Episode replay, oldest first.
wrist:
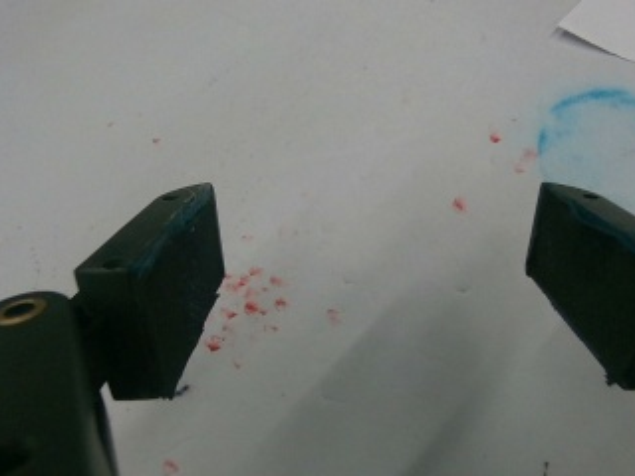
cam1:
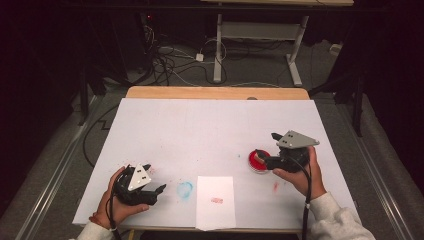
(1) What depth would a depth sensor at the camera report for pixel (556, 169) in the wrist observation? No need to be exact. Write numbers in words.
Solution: fourteen centimetres
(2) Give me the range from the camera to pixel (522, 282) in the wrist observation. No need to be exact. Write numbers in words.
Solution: twelve centimetres
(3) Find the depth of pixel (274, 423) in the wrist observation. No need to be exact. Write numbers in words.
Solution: thirteen centimetres
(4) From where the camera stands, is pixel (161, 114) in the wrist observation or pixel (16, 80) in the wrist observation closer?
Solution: pixel (161, 114) in the wrist observation
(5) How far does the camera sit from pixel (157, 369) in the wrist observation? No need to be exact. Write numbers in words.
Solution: eight centimetres
